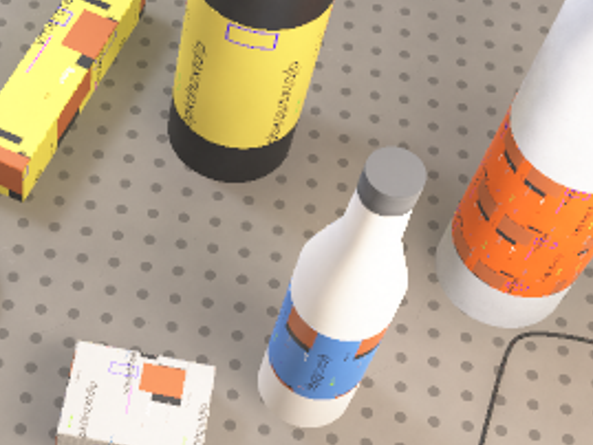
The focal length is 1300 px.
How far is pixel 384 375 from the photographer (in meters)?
0.84

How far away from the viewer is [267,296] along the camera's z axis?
85.9cm

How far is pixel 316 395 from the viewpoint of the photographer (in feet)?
2.54

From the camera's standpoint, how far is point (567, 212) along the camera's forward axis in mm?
768

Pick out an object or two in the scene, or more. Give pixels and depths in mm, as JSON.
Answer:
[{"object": "bottle", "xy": [342, 296], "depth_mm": 689}, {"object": "box", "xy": [135, 410], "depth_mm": 763}]

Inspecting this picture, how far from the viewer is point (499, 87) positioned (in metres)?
0.99
